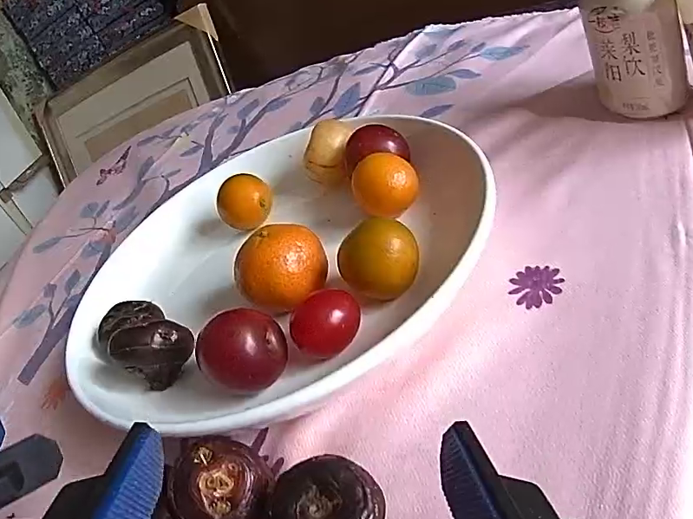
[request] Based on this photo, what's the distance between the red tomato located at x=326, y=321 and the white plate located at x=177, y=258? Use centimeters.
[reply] 17.6
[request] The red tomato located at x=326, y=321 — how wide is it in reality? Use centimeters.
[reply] 3.1
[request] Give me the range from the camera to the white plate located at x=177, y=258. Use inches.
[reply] 14.4
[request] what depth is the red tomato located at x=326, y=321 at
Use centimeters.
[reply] 22.2
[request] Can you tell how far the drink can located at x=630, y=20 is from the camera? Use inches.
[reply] 9.0
